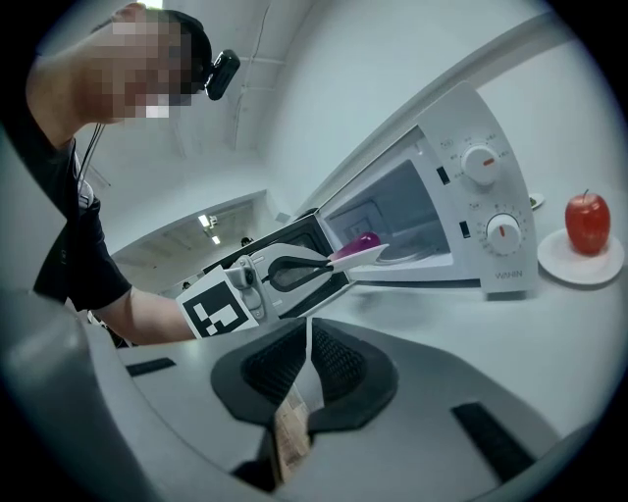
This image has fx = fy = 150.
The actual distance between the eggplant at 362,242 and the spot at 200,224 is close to 468.3 centimeters.
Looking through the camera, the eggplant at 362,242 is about 22.3 centimeters away.
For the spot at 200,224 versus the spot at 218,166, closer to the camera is the spot at 218,166.
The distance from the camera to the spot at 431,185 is 16.7 centimeters.
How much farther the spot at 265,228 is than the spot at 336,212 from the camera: 339.4 centimeters.
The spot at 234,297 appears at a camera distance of 14.6 centimeters.
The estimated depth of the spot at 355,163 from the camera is 132.1 centimeters.
